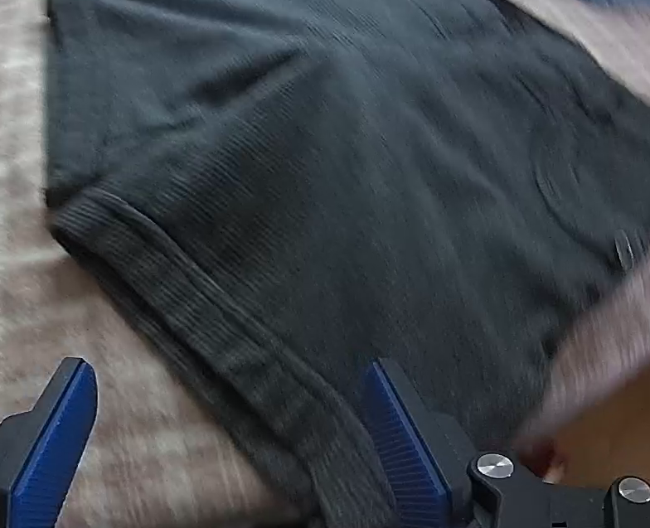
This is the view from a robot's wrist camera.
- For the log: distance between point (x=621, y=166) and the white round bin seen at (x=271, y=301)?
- I don't see any white round bin in this image.
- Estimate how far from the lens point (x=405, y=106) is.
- It's 288mm away.
